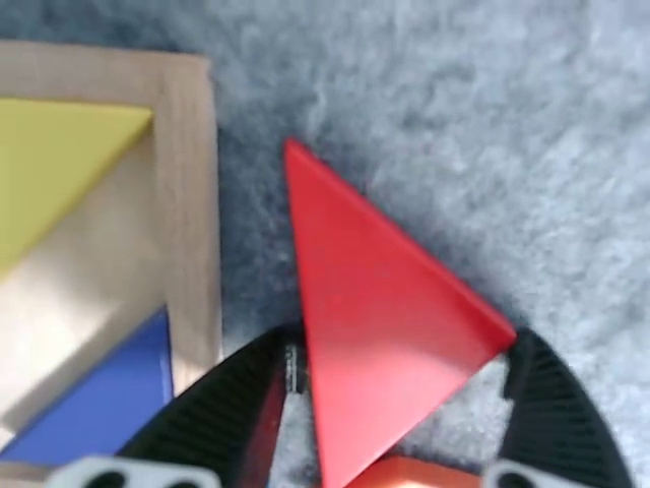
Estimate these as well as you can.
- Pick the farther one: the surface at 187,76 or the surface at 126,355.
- The surface at 126,355.
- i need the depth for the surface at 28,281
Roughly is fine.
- About 11 cm.
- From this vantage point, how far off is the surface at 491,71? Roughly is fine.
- About 9 cm.
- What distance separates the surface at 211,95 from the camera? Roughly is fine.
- About 9 cm.
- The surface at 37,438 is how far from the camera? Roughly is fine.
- About 12 cm.
